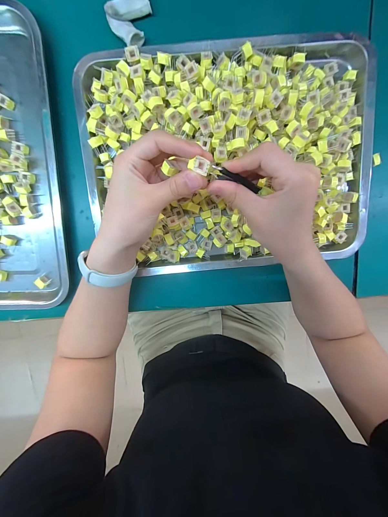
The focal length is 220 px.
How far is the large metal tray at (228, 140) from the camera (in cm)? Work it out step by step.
Edges: (82, 153), (372, 153)
Physical size ~ 38.4 cm
Apparent size = 372 - 82 = 290 px
Distance = focal length * physical size / apparent size = 220 * 38.4 / 290 = 29.1 cm
